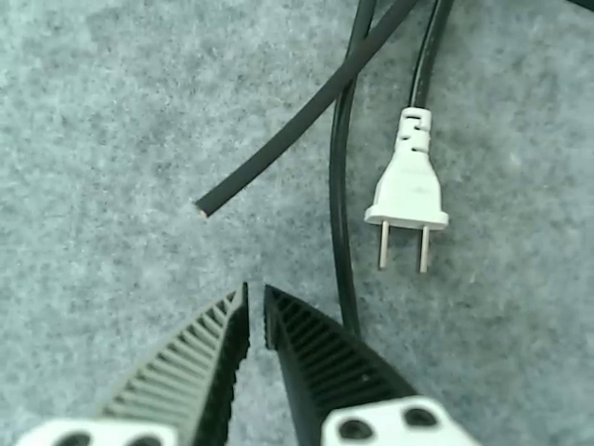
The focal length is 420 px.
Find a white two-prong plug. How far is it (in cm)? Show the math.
Location: (406, 200)
Edge pixels: (380, 180), (441, 202)
Apparent span = √((441 - 380)² + (202 - 180)²) = 65 px
Physical span ≈ 2.1 cm
Distance from the camera = focal length × physical span / apparent span = 420 × 2.1 / 65 = 13.6 cm
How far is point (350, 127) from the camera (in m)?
0.149
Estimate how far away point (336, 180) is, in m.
0.142
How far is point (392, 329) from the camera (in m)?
0.151
